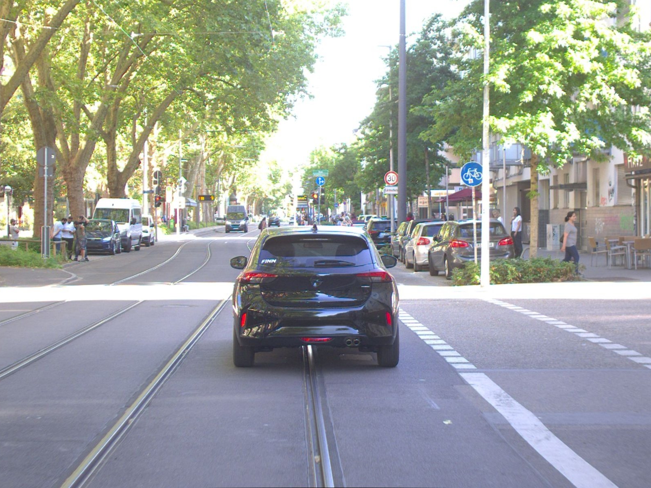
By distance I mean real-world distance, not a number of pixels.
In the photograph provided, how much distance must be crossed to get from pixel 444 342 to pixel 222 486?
9350 millimetres

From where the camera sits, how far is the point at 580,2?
3236 centimetres

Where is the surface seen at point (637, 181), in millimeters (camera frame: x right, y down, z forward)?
(10202, -2028, 45608)

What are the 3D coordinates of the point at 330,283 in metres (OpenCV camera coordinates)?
(0.05, 0.38, 13.40)

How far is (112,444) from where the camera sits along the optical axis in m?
9.62

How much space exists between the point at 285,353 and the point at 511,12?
2071 cm

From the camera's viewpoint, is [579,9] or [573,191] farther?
[573,191]

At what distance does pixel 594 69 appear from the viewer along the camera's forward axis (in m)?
31.0

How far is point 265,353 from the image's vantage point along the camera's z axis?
13658mm

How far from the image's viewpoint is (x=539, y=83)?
31820 mm

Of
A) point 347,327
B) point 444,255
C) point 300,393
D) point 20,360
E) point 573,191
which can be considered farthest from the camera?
point 573,191

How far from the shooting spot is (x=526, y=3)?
33.6m

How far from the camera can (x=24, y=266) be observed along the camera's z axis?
136 feet

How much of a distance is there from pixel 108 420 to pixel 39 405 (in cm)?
117

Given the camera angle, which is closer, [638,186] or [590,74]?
[590,74]

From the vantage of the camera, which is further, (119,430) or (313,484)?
(119,430)

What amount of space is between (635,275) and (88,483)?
28.5 meters

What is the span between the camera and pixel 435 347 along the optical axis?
54.2 feet

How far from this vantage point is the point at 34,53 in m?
57.4

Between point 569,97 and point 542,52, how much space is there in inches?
48.3

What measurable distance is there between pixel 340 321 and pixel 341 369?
100 cm

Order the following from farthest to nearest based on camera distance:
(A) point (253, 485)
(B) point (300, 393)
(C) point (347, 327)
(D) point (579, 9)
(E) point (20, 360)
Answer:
(D) point (579, 9) > (E) point (20, 360) > (C) point (347, 327) > (B) point (300, 393) > (A) point (253, 485)

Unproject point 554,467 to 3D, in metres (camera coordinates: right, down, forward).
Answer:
(1.44, 1.40, 8.79)
